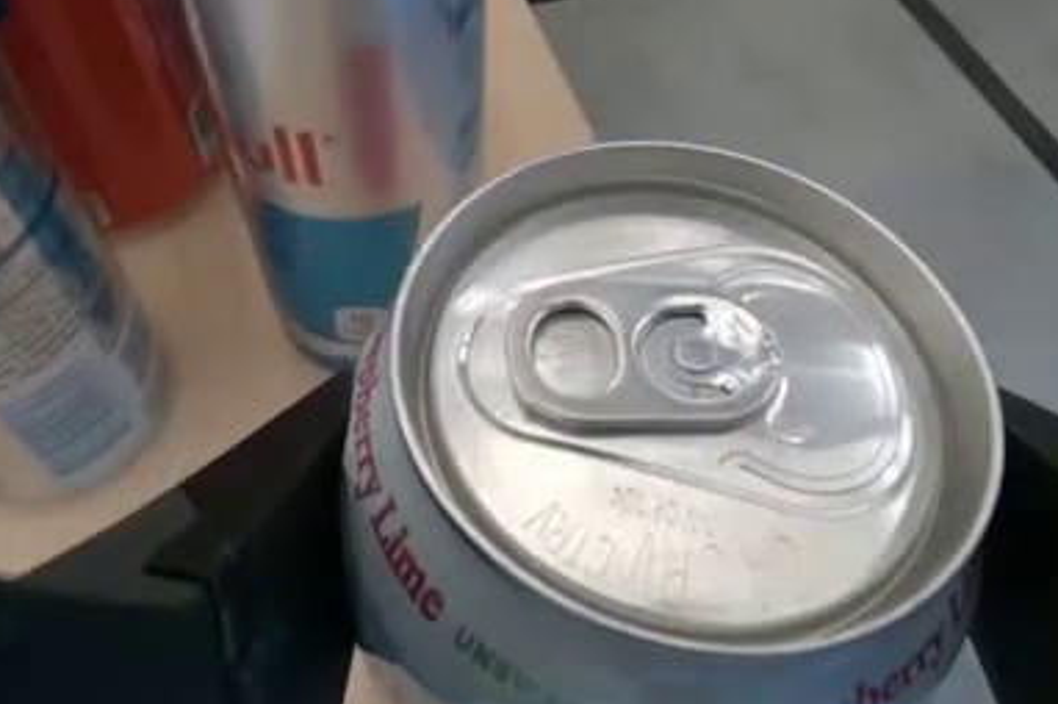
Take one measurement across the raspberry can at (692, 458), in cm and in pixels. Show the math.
Real span ≈ 6.0 cm
Edge pixels: (344, 458), (1001, 458)
Span in the image = 1001 − 344 = 657 px
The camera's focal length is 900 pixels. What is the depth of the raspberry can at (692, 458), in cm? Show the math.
Distance from the camera = focal length × real span ÷ span in the image = 900 × 6.0 ÷ 657 = 8.2 cm
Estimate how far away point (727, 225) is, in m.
0.10
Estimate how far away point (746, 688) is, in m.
0.07
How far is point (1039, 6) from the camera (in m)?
1.92
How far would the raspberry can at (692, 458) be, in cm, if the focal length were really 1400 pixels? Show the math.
Distance from the camera = focal length × real span ÷ span in the image = 1400 × 6.0 ÷ 657 = 12.8 cm
